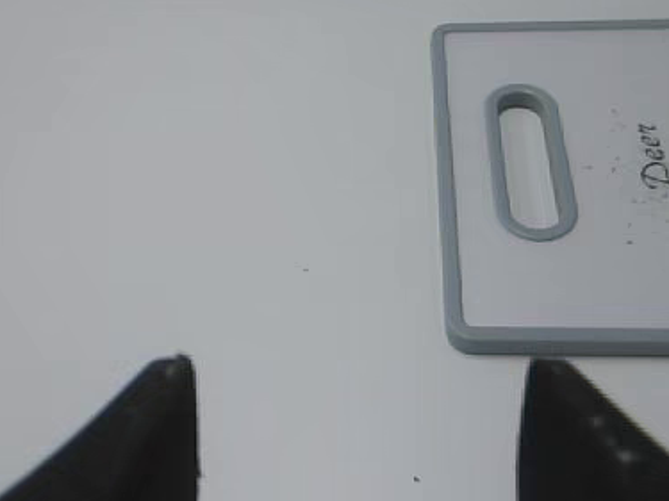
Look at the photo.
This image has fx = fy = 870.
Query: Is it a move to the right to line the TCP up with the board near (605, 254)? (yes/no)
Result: Yes
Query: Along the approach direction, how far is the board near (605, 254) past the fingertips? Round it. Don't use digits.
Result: Twenty-nine centimetres
